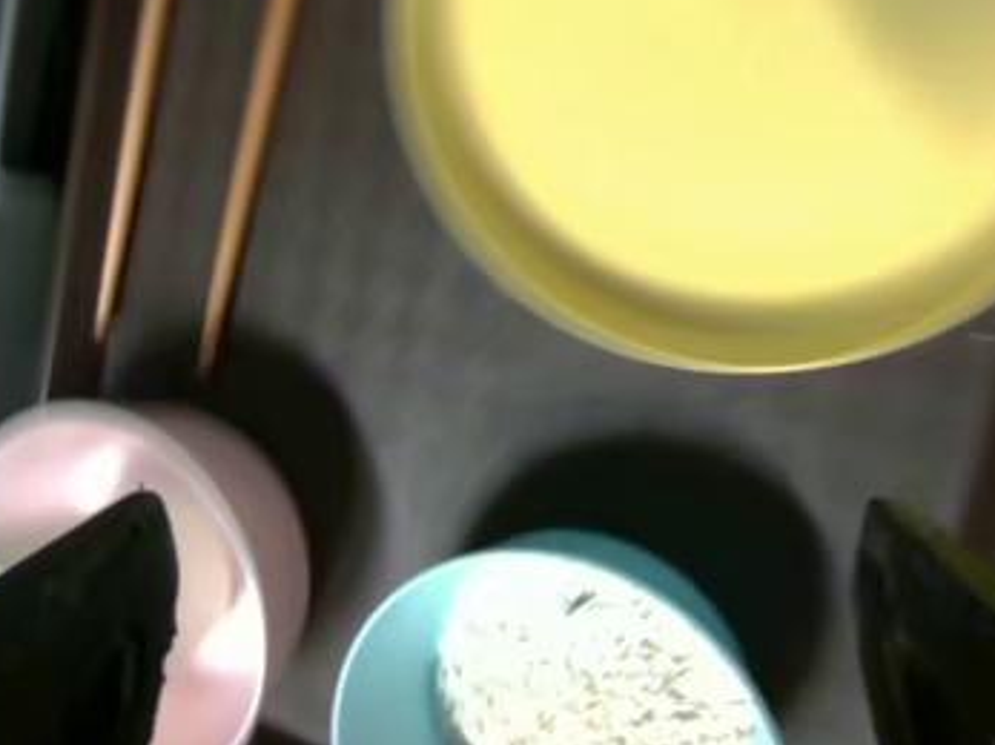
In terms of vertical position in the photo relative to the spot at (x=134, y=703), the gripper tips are further up.
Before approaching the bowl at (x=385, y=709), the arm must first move 34 mm to the left and 165 mm down.
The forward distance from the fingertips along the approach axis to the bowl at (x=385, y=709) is 115 mm.
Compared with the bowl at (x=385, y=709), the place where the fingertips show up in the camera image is higher.
